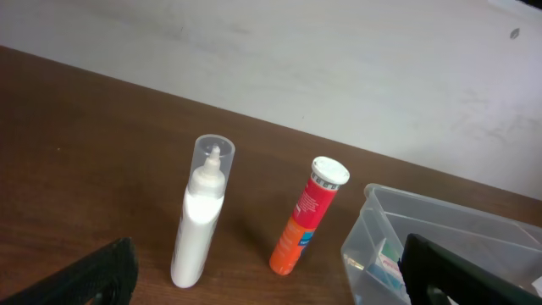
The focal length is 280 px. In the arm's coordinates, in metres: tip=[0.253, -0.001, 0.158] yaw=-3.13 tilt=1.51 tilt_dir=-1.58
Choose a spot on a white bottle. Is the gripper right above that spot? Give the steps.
White bottle: pixel (203, 215)
Where the gripper would land: below the picture
Offset right in the picture ≈ -0.027 m
Offset up in the picture ≈ 0.086 m
Picture right, in the arm's axes = (cos(yaw), sin(yaw)) = (cos(-3.13), sin(-3.13)) = (-1.000, -0.012)
Picture up, in the arm's axes = (-sin(yaw), cos(yaw)) = (0.012, -1.000)
Move = offset right × picture right + offset up × picture up = -0.027 × (-1.000, -0.012) + 0.086 × (0.012, -1.000) = (0.028, -0.086) m
New position = tip + move = (0.253, -0.001) + (0.028, -0.086) = (0.281, -0.087) m
Distance to move = √(0.028² + (-0.086)²) = 0.090 m
Lined up (within 0.02 m)? 0.090 ≥ 0.02, so no
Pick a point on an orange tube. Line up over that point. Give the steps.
Orange tube: pixel (306, 218)
Where the gripper would land: below the picture
Offset right in the picture ≈ 0.065 m
Offset up in the picture ≈ 0.129 m
Picture right, in the arm's axes = (cos(yaw), sin(yaw)) = (cos(-3.13), sin(-3.13)) = (-1.000, -0.012)
Picture up, in the arm's axes = (-sin(yaw), cos(yaw)) = (0.012, -1.000)
Move = offset right × picture right + offset up × picture up = 0.065 × (-1.000, -0.012) + 0.129 × (0.012, -1.000) = (-0.063, -0.130) m
New position = tip + move = (0.253, -0.001) + (-0.063, -0.130) = (0.190, -0.131) m
Distance to move = √((-0.063)² + (-0.130)²) = 0.144 m
Already lined up (within 0.02 m)? 0.144 ≥ 0.02, so no
